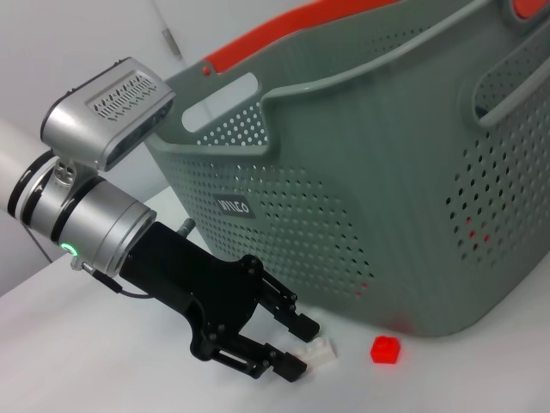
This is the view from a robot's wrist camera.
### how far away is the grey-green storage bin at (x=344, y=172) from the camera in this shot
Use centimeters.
30.2 centimeters

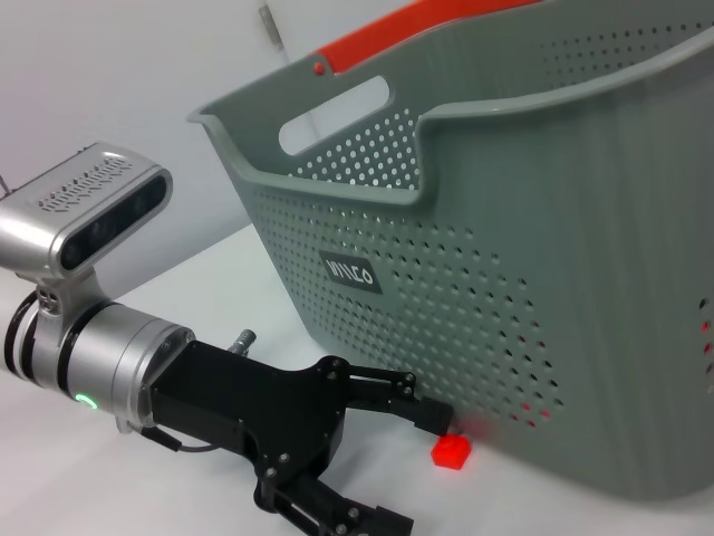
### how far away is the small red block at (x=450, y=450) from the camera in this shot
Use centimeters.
37.0 centimeters

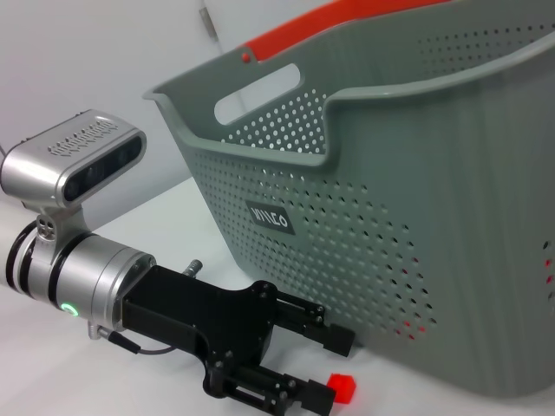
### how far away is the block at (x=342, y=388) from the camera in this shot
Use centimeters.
34.5 centimeters

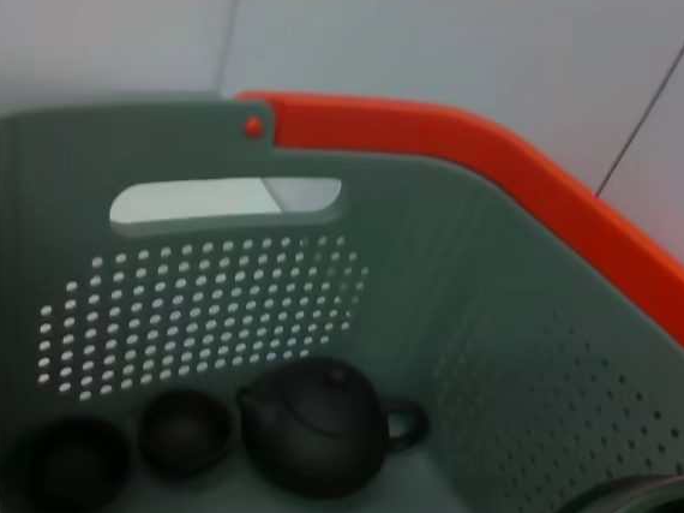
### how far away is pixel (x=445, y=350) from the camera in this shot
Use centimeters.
39.9 centimeters

